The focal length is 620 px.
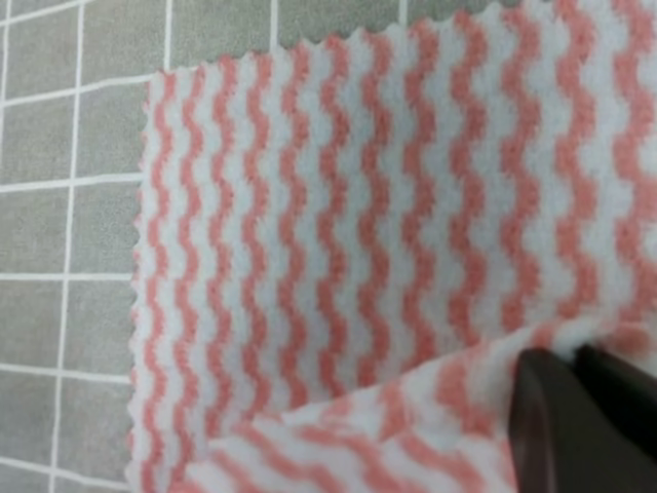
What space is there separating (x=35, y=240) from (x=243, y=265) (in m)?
0.108

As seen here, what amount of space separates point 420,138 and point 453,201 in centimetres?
2.3

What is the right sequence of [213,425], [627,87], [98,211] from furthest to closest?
[98,211]
[213,425]
[627,87]

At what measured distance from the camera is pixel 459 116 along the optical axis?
0.186 m

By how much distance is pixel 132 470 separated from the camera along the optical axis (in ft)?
0.762

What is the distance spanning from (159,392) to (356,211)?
10.0cm

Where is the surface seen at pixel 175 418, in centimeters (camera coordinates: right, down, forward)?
(-5.1, 5.5, 22.5)

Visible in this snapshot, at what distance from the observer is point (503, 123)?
0.592 ft

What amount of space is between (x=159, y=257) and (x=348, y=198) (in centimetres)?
7.9

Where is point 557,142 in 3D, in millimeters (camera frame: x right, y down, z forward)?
(66, -34, 173)

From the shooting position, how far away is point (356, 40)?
0.671 ft

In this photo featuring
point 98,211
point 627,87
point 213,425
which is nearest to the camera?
point 627,87

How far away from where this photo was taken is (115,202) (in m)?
0.247

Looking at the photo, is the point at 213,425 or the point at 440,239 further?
the point at 213,425

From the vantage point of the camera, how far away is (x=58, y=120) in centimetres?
26.7

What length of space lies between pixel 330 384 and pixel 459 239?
0.199 ft

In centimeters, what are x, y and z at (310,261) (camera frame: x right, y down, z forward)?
(-0.2, -0.1, 20.4)

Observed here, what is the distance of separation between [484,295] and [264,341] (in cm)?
7.4

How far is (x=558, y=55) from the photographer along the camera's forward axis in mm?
175

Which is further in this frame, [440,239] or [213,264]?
[213,264]

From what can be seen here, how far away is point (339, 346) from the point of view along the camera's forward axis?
0.647ft

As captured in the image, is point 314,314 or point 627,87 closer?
point 627,87

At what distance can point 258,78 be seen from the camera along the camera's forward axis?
22.0 cm
